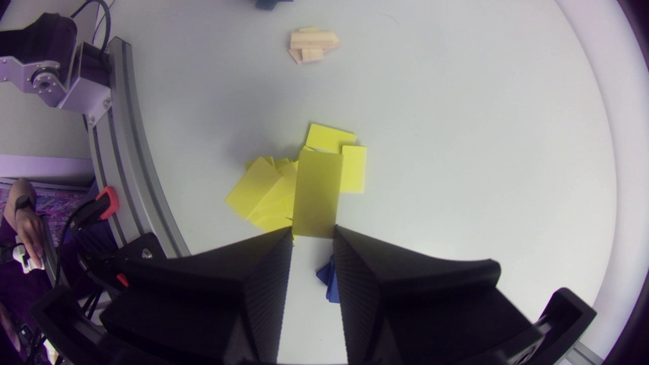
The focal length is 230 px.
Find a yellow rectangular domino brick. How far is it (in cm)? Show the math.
Pixel: (321, 163)
Edge pixels: (312, 236), (321, 152)
Size in pixels = √((321 - 312)² + (236 - 152)²) = 84 px
Physical size ≈ 4.7 cm
Distance = focal length × physical size / size in pixels = 230 × 4.7 / 84 = 12.9 cm
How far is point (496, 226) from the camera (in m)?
0.204
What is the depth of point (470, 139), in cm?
20.5
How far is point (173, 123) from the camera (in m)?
0.219
